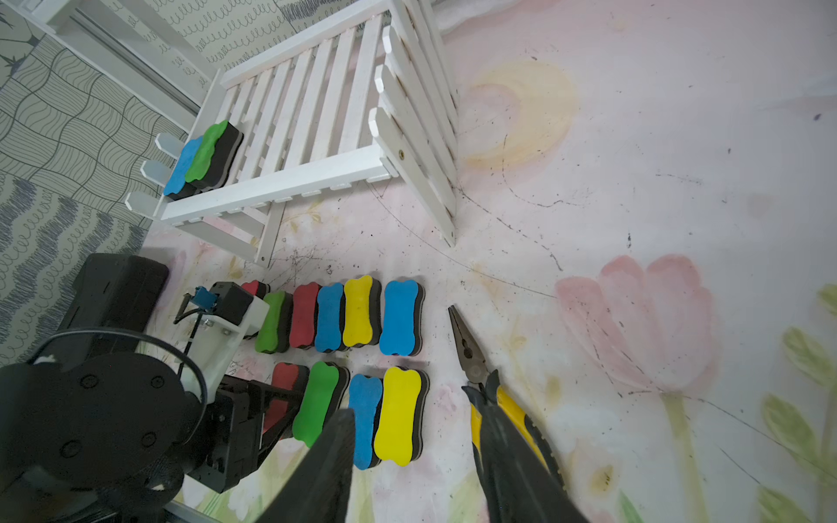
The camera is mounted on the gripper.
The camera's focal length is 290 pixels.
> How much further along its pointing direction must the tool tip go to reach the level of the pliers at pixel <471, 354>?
13.6 cm from the fingertips.
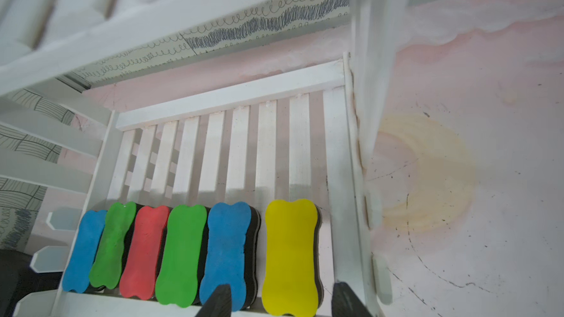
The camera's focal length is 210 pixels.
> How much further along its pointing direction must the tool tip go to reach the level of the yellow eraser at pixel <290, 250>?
4.5 cm from the fingertips.
